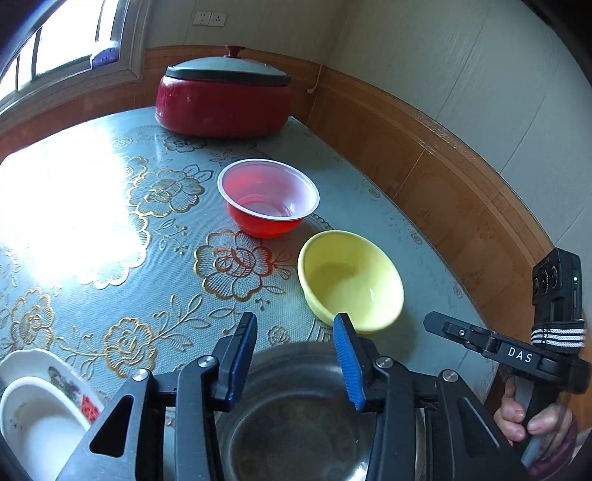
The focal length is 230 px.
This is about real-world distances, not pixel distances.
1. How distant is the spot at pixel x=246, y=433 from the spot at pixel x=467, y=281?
46.3 inches.
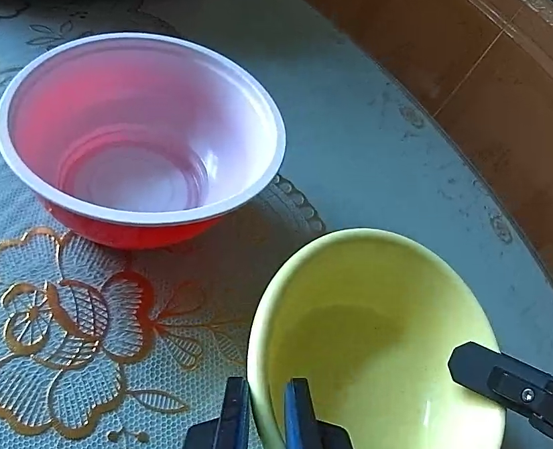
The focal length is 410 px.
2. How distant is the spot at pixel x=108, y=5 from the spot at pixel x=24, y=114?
8.6 inches.
